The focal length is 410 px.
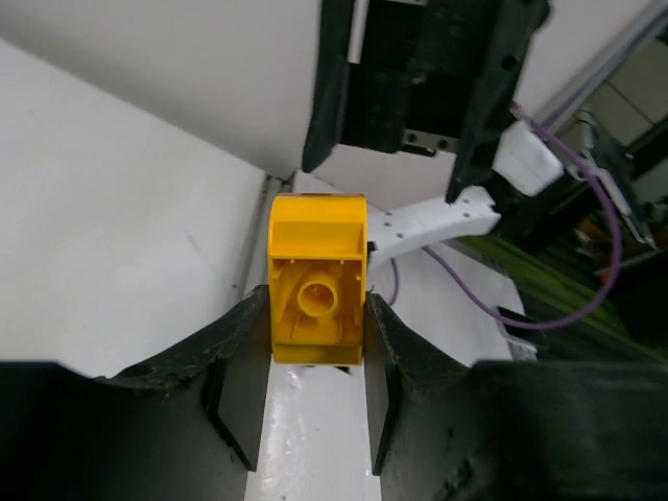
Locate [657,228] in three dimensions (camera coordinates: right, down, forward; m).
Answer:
(2.994, -0.244, 3.757)

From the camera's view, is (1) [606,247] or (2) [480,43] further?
(1) [606,247]

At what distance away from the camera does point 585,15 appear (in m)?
0.585

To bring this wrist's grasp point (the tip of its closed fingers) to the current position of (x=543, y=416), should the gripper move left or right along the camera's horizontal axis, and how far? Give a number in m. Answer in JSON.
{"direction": "right", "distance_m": 0.022}

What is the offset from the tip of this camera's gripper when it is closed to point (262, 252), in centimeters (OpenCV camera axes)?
(-10.3, -2.0, 47.6)

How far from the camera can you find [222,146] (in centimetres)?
77.5

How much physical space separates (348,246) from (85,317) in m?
0.406

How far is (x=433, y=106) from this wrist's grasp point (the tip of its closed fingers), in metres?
0.157

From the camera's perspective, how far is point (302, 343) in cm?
13.6

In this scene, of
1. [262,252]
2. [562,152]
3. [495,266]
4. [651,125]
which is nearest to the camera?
[562,152]

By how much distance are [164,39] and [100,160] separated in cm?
22.7

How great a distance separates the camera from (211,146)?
0.715 m

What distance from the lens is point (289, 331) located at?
13.8 centimetres

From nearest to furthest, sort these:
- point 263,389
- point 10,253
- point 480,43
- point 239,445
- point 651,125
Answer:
1. point 239,445
2. point 263,389
3. point 480,43
4. point 10,253
5. point 651,125

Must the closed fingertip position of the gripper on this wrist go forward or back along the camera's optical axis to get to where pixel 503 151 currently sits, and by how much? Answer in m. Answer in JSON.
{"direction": "forward", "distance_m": 0.296}

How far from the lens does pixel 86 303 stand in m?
0.440

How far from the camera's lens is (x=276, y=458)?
44.0cm

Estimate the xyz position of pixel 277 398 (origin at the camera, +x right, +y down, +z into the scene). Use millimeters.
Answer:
(-67, 170, 484)

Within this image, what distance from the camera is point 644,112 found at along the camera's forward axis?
9.211 ft

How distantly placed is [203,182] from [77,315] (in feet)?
0.965

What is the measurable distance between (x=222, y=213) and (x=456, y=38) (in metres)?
0.477

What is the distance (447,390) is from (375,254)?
466mm

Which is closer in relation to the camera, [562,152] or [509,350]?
[562,152]

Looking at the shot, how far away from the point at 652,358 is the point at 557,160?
4073 millimetres

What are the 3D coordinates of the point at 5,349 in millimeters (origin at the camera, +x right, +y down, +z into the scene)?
(-304, 88, 376)

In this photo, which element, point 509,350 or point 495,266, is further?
point 495,266

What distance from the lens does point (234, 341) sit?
94 millimetres
